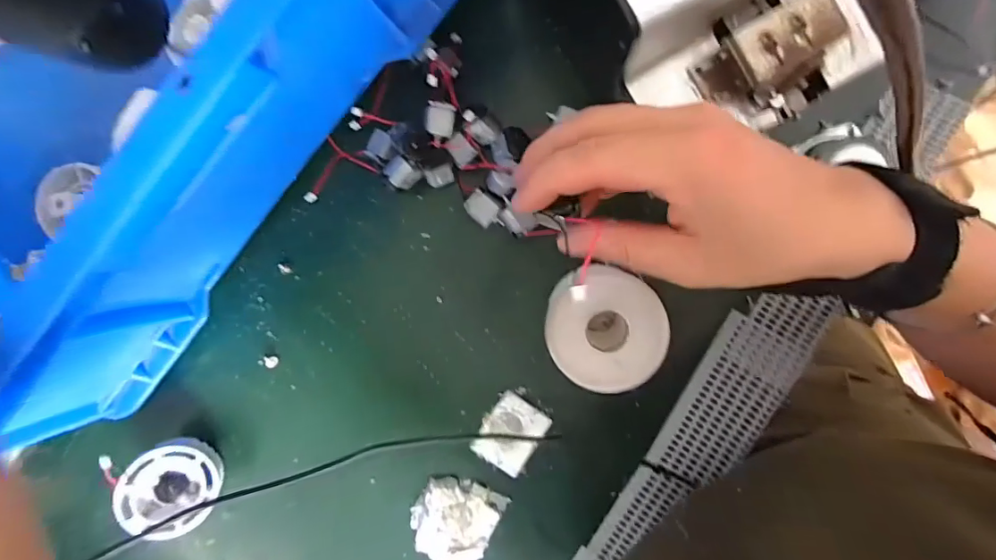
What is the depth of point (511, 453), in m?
0.33
